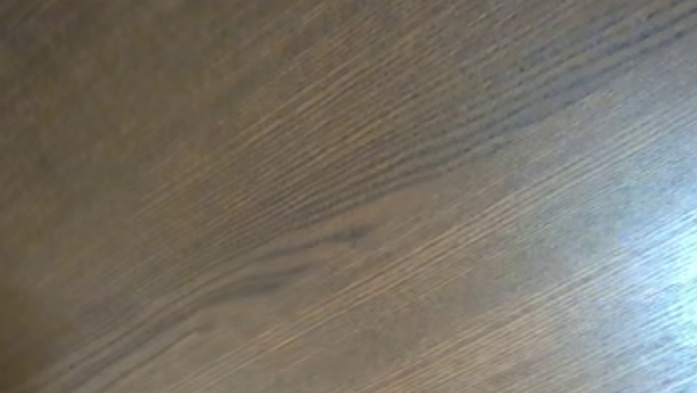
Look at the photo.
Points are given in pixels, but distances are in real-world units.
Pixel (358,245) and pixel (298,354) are 2.6 inches apart.
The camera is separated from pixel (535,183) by 11.7 inches.
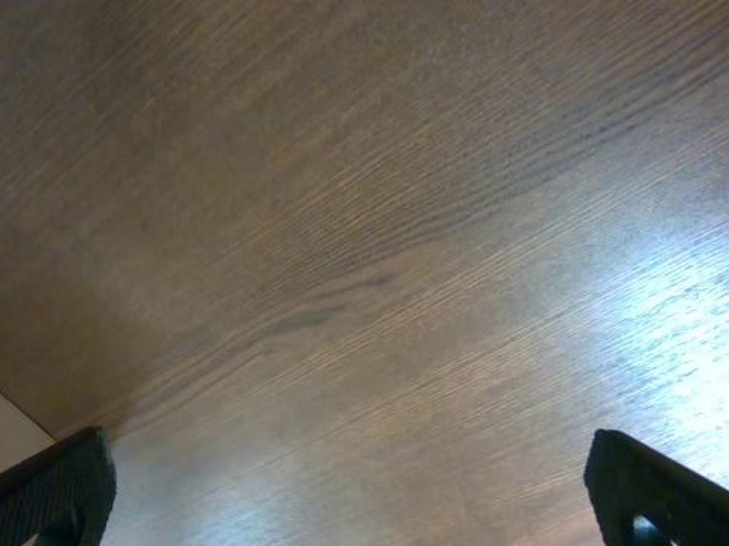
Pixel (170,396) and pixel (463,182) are 9.9 inches apart.
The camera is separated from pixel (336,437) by 13.7 inches.
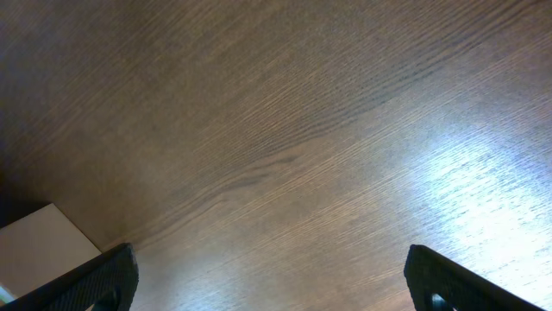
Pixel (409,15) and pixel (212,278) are 14.8 inches apart.
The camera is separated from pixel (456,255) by 12.6 inches.
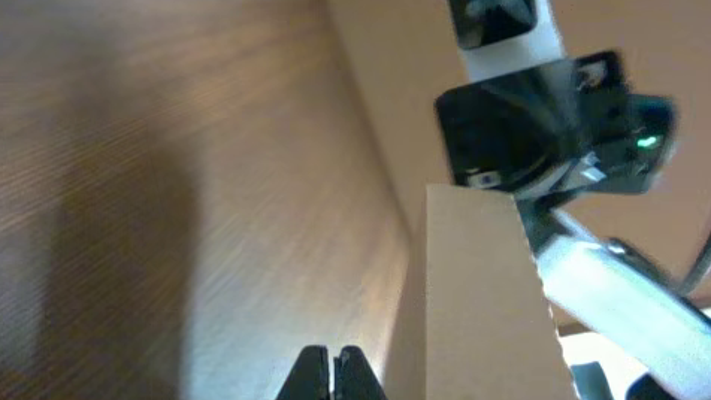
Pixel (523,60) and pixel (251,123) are 10.1 inches apart.
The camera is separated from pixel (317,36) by 27.9 inches.
